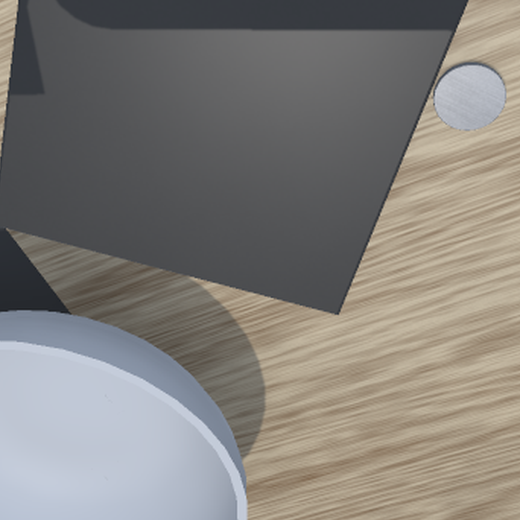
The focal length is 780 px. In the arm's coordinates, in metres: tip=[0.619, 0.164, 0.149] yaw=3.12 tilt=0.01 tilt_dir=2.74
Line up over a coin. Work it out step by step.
Coin: pixel (469, 96)
Going straight down, the gripper lands at: (307, 117)
Gap right in the image ≈ 0.039 m
Gap up in the image ≈ -0.021 m (measured parallel to the ground, though from here the point appears above the landing spot)
Image right, in the arm's axes = (cos(yaw), sin(yaw)) = (cos(3.12), sin(3.12)) = (-1.000, 0.022)
Image up, in the arm's axes = (-sin(yaw), cos(yaw)) = (-0.022, -1.000)
Move = gap right * image right + gap up * image up = 0.039 * (-1.000, 0.022) + (-0.021) * (-0.022, -1.000) = (-0.039, 0.022) m
New position = tip + move = (0.619, 0.164) + (-0.039, 0.022) = (0.580, 0.186) m
Distance to move = sqrt((-0.039)^2 + 0.022^2) = 0.045 m
Already lined up (within 0.02 m)? 0.045 >= 0.02, so no
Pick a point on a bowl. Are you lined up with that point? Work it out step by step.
Bowl: pixel (44, 435)
Going straight down, the gripper lands at: (307, 117)
Gap right in the image ≈ -0.100 m
Gap up in the image ≈ -0.153 m
Image right, in the arm's axes = (cos(yaw), sin(yaw)) = (cos(3.12), sin(3.12)) = (-1.000, 0.022)
Image up, in the arm's axes = (-sin(yaw), cos(yaw)) = (-0.022, -1.000)
Move = gap right * image right + gap up * image up = -0.100 * (-1.000, 0.022) + (-0.153) * (-0.022, -1.000) = (0.103, 0.151) m
New position = tip + move = (0.619, 0.164) + (0.103, 0.151) = (0.722, 0.315) m
Distance to move = sqrt(0.103^2 + 0.151^2) = 0.183 m
Lined up (within 0.02 m)? 0.183 >= 0.02, so no
